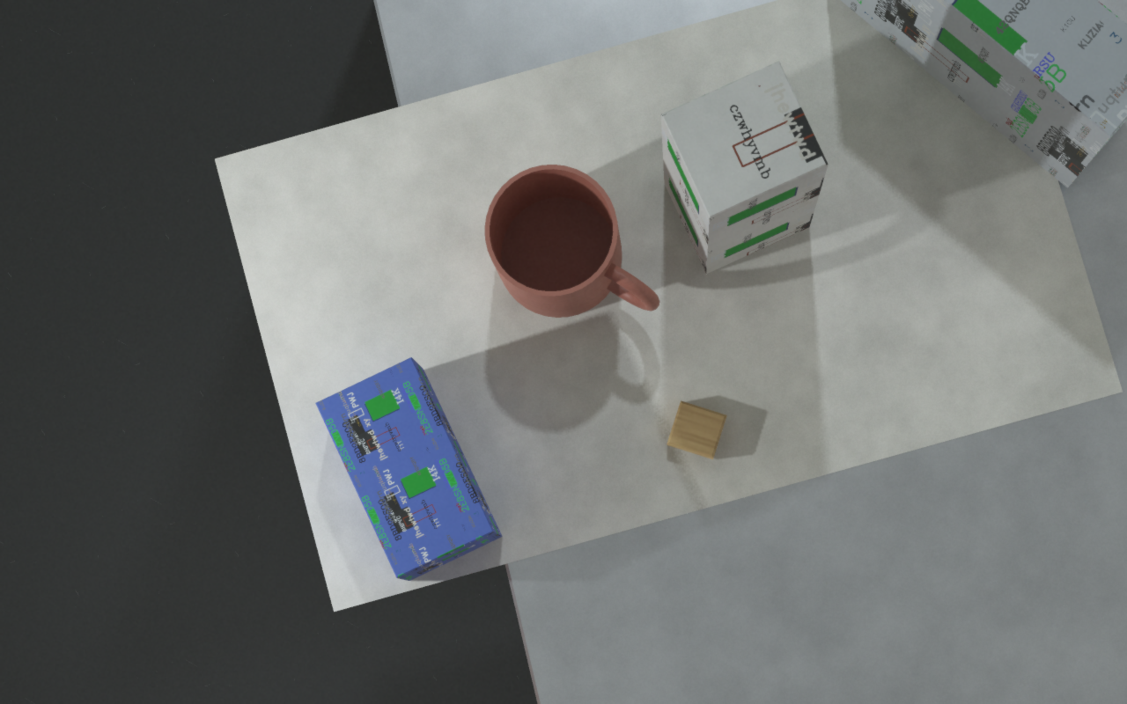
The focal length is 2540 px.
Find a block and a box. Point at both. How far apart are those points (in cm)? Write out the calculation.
Block: at (696, 429), depth ≈ 165.2 cm
Box: at (408, 470), depth ≈ 159.6 cm
Difference in the image plane ≈ 18.5 cm
Depth difference = 165.2 - 159.6 = 5.6 cm
Distance = √(difference in the image plane² + depth difference²) = √(18.5² + 5.6²) = 19.3 cm
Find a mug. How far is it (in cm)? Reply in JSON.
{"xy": [559, 244], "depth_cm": 168.1}
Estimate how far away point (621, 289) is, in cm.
165.0
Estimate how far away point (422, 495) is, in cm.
159.4
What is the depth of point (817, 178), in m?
1.489
